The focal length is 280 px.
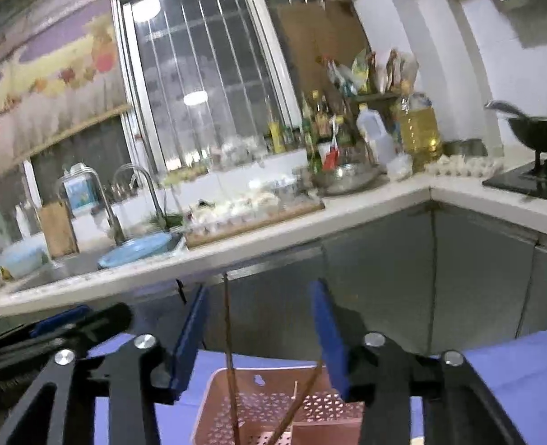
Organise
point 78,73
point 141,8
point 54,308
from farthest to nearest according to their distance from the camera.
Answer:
point 141,8, point 78,73, point 54,308

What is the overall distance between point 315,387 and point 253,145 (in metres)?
1.077

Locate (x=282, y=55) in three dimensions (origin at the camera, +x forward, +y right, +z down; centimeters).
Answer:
(113.9, 5.2, -78.0)

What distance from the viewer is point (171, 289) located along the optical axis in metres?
0.670

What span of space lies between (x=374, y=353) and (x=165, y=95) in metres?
1.454

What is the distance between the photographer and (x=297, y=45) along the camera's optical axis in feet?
3.734

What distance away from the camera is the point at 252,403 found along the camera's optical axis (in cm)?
25.4

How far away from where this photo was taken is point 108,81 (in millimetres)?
1023

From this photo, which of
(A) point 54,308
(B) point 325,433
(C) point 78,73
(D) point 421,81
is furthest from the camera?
(C) point 78,73

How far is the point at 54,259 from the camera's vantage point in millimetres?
1039

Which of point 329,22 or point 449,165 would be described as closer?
point 449,165

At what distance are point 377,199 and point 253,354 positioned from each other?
0.552 metres

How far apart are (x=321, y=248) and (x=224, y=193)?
1.901 feet

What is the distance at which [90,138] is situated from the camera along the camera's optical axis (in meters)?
1.085

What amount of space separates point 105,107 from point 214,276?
0.998 m

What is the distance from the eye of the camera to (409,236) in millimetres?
741

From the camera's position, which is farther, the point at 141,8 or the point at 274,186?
the point at 141,8

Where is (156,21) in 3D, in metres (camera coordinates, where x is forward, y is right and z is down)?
(1.129, -0.625, -1.103)

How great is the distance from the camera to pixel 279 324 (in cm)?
72.1

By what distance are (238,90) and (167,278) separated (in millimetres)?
1046

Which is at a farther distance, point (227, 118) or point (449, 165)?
point (227, 118)

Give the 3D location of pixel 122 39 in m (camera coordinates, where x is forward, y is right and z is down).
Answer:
(0.998, -0.730, -0.900)

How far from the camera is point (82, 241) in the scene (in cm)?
107.1
